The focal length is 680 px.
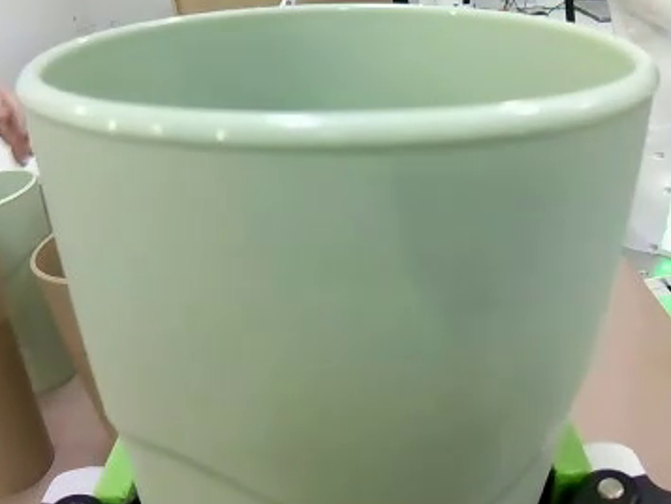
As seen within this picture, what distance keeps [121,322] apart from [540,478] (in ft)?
0.201

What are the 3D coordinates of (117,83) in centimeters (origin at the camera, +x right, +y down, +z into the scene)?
(-3.2, -2.4, 9.4)

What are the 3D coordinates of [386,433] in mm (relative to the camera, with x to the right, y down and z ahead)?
(5, 18, 67)

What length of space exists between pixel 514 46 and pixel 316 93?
3.6cm

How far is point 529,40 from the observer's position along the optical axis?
0.100 metres

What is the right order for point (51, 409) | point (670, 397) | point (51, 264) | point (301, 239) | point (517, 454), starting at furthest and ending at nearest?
point (51, 409)
point (670, 397)
point (51, 264)
point (517, 454)
point (301, 239)

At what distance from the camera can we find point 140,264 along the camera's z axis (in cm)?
6.1

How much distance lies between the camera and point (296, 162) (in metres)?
0.052

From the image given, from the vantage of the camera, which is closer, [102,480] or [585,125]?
[585,125]

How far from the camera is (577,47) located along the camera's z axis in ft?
0.299

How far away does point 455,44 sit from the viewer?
109mm

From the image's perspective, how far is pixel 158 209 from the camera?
0.185 ft

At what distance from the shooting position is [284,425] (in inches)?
2.62

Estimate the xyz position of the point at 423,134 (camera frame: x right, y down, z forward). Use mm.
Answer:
(7, -9, 51)

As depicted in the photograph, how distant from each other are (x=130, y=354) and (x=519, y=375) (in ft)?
0.134

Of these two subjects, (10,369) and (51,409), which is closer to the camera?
(10,369)

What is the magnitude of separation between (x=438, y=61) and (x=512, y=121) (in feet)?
0.208

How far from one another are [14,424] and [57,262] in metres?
0.113

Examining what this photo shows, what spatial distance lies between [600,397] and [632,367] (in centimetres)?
4.1

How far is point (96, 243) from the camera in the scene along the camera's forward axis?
0.063 metres

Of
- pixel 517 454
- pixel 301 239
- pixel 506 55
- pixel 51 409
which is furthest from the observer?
pixel 51 409

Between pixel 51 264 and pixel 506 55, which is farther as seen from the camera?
pixel 51 264

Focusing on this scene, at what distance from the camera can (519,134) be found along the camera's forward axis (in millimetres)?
53
